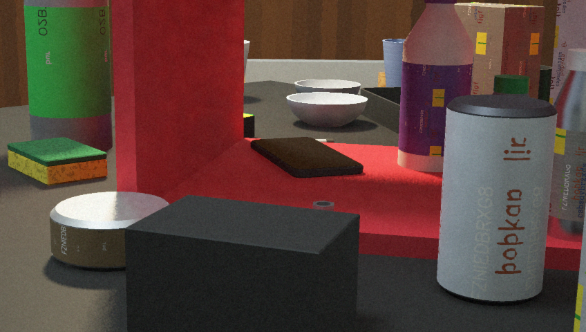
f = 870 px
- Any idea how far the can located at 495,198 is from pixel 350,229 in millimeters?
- 94 mm
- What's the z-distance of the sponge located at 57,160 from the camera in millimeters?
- 799 mm
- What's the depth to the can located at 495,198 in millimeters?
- 515 mm
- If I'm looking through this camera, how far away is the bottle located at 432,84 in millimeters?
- 795 mm
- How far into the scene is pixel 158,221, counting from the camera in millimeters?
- 480 mm
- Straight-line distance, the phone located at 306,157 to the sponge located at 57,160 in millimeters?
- 230 mm
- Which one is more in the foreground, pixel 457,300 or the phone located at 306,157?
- pixel 457,300
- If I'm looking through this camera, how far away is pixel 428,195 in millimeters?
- 729 mm
